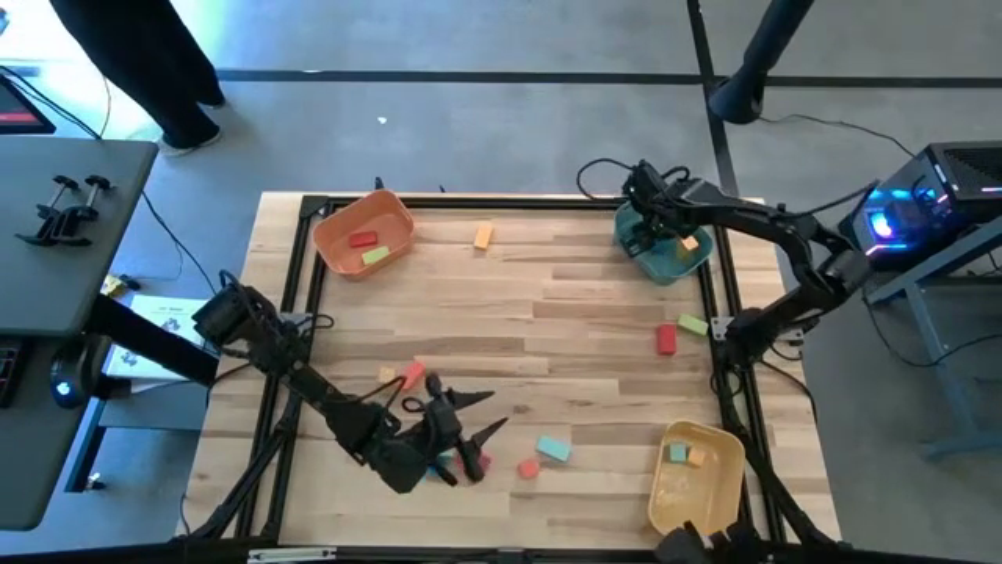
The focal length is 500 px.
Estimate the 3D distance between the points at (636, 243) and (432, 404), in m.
0.526
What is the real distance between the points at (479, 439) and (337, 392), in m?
0.228
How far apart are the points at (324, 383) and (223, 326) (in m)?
0.152
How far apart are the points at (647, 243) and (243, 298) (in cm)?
73.7
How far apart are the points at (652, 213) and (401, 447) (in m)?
0.620
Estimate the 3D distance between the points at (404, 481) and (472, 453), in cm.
12.8
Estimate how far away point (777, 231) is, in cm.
71.2
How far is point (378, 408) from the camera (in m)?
0.758
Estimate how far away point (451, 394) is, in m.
0.804
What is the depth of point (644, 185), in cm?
89.7
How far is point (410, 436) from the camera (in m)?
0.763
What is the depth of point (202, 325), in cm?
66.3
